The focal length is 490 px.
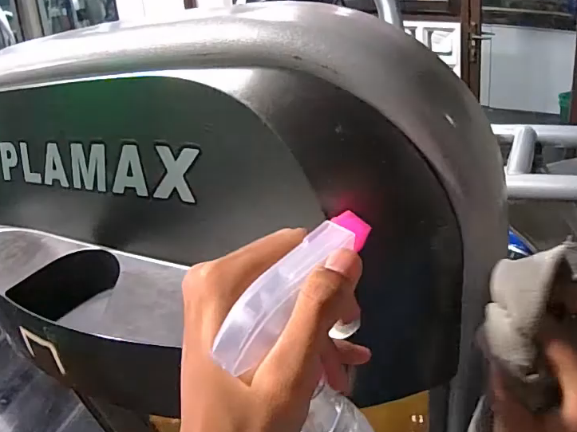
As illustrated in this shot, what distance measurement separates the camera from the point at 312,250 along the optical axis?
0.665ft

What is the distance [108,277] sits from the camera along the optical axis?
14.68 inches

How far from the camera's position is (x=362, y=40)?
0.236m

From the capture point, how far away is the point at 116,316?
1.078 ft

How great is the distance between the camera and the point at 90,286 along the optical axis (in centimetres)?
36.4

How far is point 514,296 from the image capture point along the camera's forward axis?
0.716ft

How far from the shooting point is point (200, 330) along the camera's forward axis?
197mm

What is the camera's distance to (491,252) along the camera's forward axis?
0.905 ft

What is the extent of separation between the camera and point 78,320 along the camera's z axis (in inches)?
13.19
